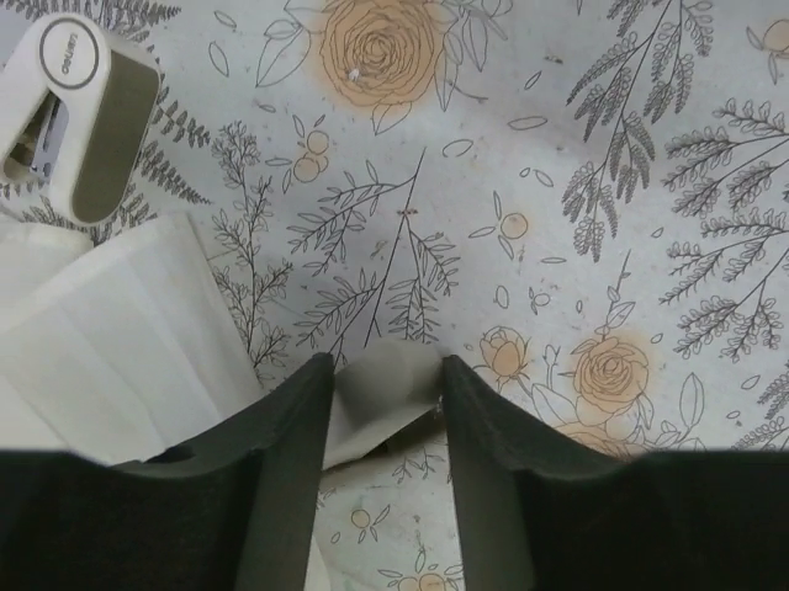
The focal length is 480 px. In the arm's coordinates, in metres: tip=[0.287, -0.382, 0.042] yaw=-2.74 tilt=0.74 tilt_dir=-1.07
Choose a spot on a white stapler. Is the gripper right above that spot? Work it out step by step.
White stapler: at (78, 85)
Going straight down, the gripper lands at: (385, 361)
Offset right in the image ≈ -0.097 m
Offset up in the image ≈ 0.086 m
Image right, in the arm's axes = (cos(yaw), sin(yaw)) = (cos(-2.74), sin(-2.74)) = (-0.920, -0.391)
Image up, in the arm's axes = (-sin(yaw), cos(yaw)) = (0.391, -0.920)
Move = offset right × image right + offset up × image up = -0.097 × (-0.920, -0.391) + 0.086 × (0.391, -0.920) = (0.123, -0.041) m
Target = tip + move = (0.287, -0.382) + (0.123, -0.041) = (0.410, -0.423) m
Distance to move = √(0.123² + (-0.041)²) = 0.130 m
Lined up (within 0.02 m)? 0.130 ≥ 0.02, so no
